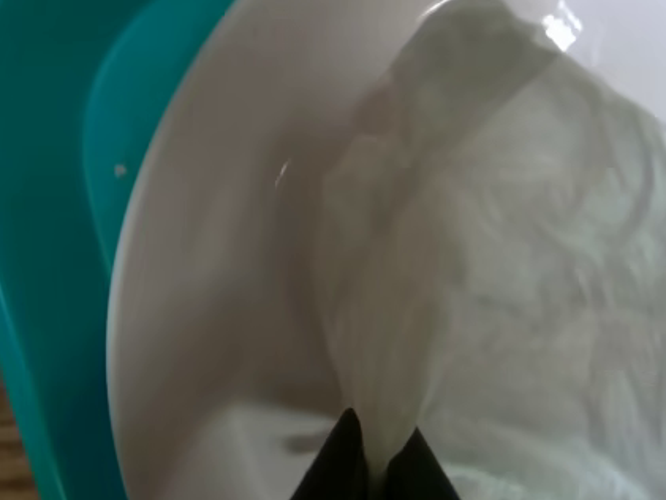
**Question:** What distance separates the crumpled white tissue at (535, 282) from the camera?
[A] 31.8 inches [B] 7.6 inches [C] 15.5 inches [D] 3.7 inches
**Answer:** D

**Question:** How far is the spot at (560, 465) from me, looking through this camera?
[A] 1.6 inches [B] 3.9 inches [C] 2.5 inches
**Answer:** B

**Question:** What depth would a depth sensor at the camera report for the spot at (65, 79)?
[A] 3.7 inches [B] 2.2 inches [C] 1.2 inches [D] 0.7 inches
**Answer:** A

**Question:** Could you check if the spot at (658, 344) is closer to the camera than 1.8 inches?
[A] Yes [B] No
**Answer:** B

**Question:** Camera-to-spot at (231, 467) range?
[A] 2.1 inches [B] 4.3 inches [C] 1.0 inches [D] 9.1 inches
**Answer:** B

